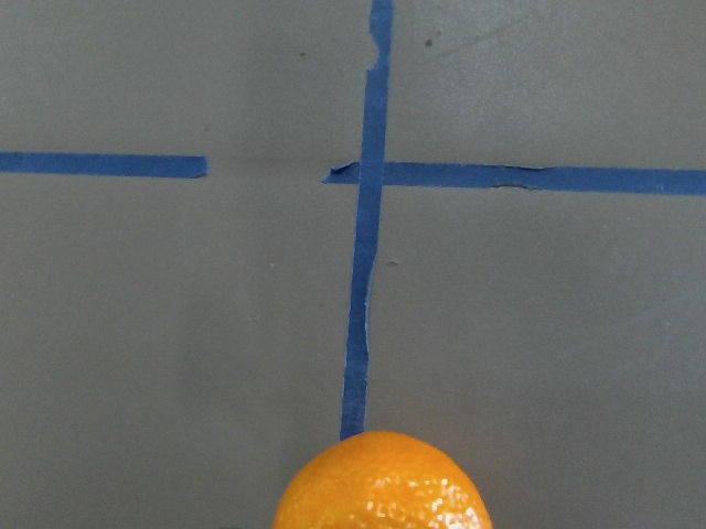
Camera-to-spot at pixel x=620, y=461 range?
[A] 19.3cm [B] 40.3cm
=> [A]
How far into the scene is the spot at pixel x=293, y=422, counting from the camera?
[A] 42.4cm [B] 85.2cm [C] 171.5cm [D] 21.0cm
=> [D]
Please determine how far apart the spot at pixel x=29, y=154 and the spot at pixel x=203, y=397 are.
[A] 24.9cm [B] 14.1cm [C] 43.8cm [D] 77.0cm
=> [B]
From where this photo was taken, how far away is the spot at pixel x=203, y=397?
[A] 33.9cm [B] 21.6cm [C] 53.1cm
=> [B]
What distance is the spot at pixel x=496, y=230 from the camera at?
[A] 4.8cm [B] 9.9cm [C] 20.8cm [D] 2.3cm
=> [C]
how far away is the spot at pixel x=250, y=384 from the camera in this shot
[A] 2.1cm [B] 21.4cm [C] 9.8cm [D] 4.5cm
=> [B]
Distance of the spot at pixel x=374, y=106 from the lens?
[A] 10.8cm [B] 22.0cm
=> [B]
